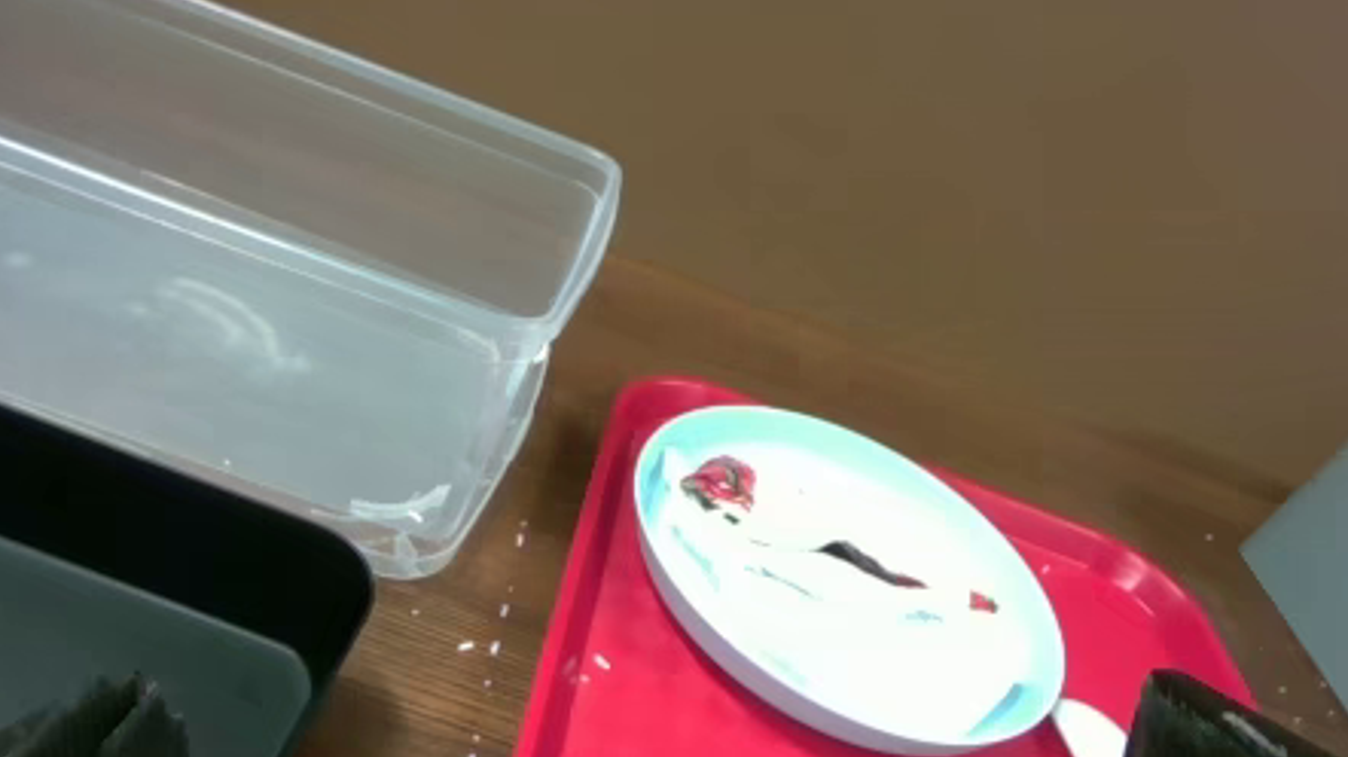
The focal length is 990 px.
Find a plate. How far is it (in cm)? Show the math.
Location: (846, 584)
Edges: (641, 450), (1042, 718)
Size in pixels = sqrt((1042 - 641)^2 + (718 - 450)^2) = 482 px
Physical size ≈ 18.2 cm
Distance from the camera = focal length * physical size / size in pixels = 990 * 18.2 / 482 = 37.4 cm
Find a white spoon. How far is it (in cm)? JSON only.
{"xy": [1090, 734], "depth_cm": 37.8}
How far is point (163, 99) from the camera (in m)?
0.44
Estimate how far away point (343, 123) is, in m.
0.44
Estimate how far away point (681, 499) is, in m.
0.41
